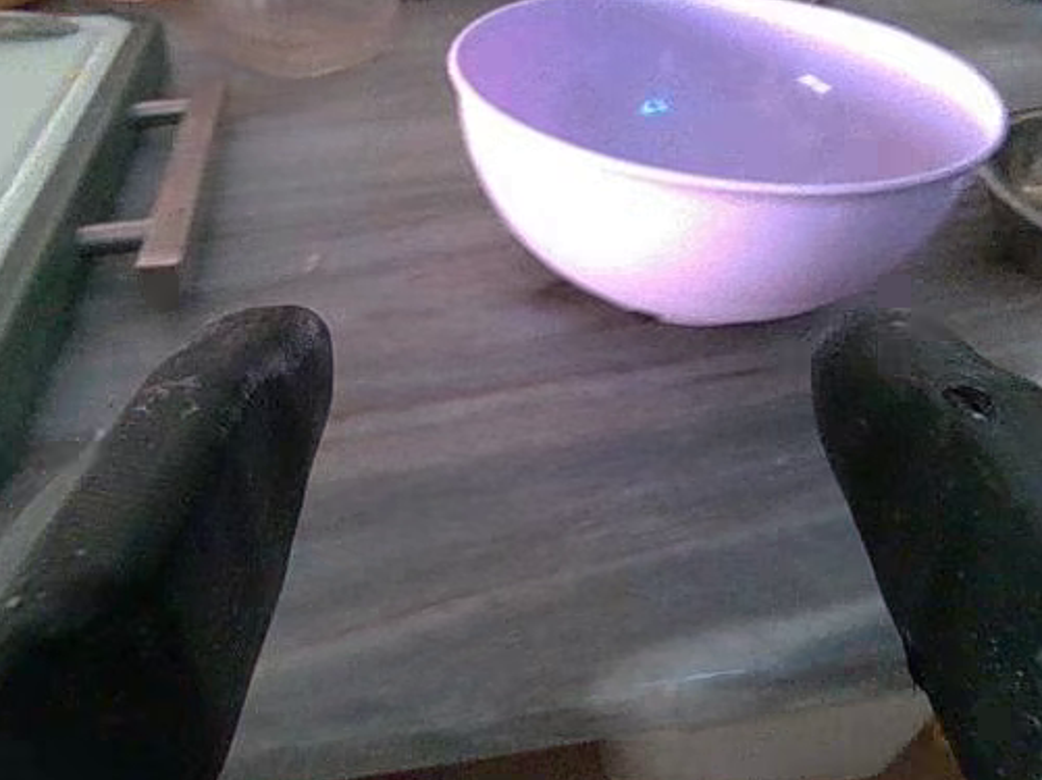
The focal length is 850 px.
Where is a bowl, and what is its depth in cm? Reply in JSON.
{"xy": [720, 140], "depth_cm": 27.1}
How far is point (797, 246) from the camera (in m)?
0.18
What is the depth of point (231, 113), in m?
0.33
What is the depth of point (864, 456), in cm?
9.0
